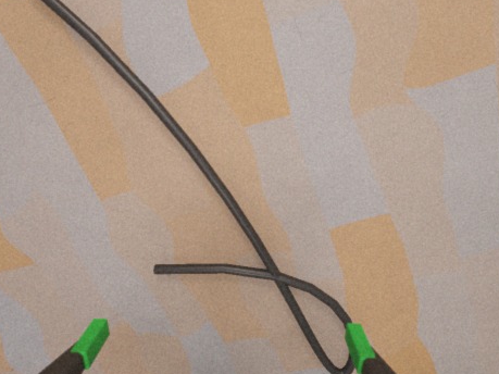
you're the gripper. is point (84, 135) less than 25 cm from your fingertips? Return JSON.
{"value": true}
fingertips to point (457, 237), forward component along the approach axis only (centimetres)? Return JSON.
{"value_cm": 7}
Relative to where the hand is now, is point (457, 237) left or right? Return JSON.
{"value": "right"}
